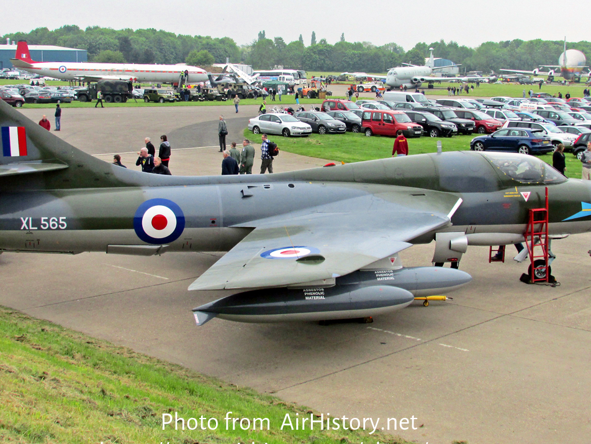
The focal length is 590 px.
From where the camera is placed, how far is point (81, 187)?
1204 cm

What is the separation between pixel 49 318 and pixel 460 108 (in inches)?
1582

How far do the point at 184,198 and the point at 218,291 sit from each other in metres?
2.08

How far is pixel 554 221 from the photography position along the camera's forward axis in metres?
13.2

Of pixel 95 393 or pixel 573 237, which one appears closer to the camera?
pixel 95 393

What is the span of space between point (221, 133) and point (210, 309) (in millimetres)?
22193

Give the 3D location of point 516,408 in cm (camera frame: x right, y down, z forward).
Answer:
(290, 245, 775)

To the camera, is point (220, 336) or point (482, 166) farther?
point (482, 166)

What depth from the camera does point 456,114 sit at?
144 ft

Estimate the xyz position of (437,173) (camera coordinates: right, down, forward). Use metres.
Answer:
(3.14, -1.08, 13.08)

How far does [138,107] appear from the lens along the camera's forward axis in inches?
2463

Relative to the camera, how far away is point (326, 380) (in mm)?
8755

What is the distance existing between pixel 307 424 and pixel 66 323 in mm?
5695

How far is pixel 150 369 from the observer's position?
866cm

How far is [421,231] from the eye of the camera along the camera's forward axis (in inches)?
440

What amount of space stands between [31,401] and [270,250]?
4.91 metres

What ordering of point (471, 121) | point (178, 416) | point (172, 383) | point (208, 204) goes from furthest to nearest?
1. point (471, 121)
2. point (208, 204)
3. point (172, 383)
4. point (178, 416)

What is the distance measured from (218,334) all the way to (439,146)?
696 centimetres

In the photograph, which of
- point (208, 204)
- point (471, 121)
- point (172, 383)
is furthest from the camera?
point (471, 121)

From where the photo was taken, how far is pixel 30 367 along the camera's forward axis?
757 cm

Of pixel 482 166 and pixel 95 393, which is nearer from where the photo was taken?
pixel 95 393

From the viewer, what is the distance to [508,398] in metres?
8.05

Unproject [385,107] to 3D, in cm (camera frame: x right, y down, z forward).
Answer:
(823, -1044, 5382)
